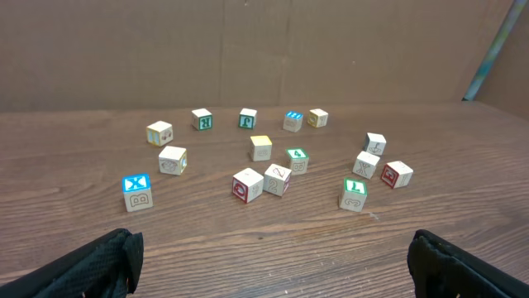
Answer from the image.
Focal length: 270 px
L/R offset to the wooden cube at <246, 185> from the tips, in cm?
2.4 cm left.
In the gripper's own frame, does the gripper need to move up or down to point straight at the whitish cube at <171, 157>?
Down.
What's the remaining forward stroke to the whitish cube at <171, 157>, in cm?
Approx. 26.2 cm.
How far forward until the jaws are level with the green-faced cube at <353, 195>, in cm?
Approx. 22.1 cm.
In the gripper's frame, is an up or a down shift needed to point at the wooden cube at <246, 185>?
Down.
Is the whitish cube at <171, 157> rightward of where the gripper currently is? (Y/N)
N.
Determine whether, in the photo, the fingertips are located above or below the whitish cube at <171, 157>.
Below.
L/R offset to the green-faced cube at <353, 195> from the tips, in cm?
11.6 cm right.
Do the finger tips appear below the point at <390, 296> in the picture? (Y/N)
N.
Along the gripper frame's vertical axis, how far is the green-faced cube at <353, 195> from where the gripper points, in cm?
13.9 cm down.
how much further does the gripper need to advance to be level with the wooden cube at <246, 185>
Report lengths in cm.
Approx. 21.7 cm.
